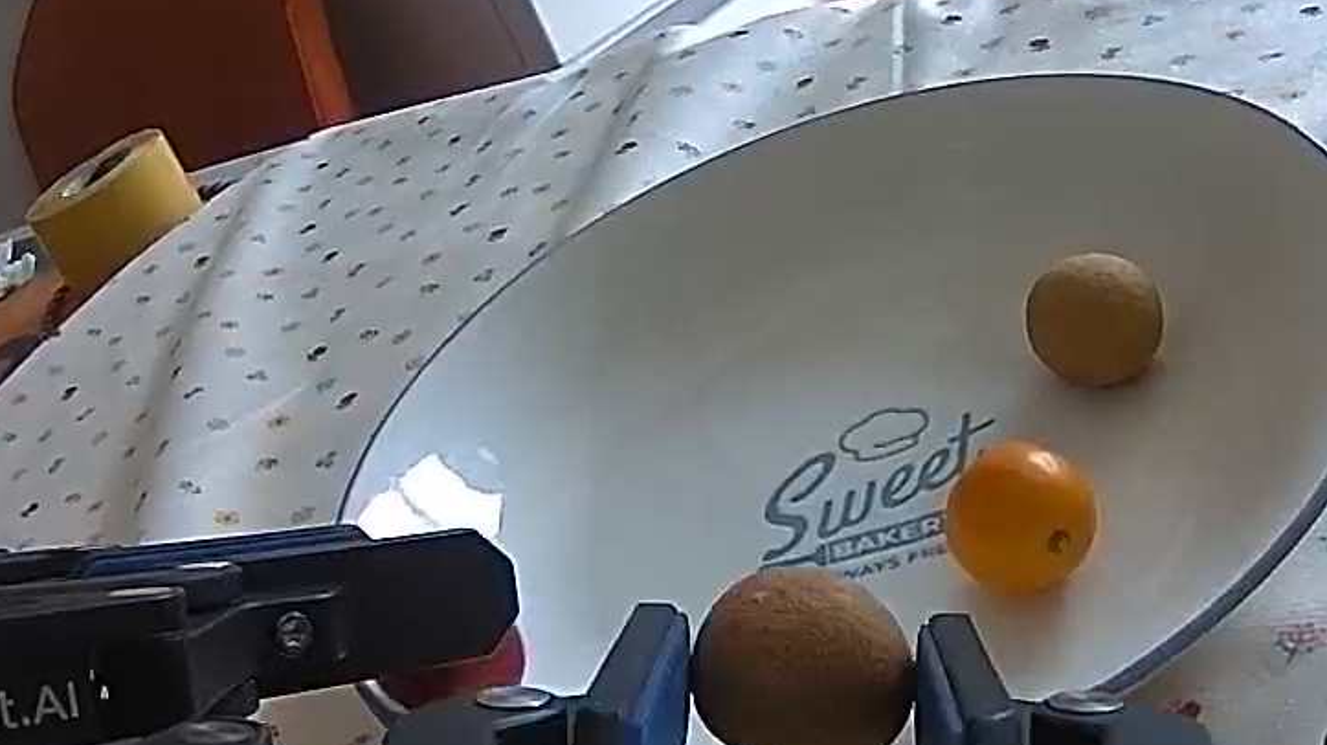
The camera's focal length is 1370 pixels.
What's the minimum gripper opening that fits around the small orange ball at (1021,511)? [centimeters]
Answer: 2.4 cm
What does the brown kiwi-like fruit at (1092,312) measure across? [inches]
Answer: 1.1 in
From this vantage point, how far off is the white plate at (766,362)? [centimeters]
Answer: 31.4 cm
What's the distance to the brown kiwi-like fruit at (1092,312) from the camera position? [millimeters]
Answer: 259 mm
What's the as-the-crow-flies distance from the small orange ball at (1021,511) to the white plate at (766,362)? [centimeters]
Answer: 10.6 cm
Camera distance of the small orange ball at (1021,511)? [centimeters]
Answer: 22.0 cm
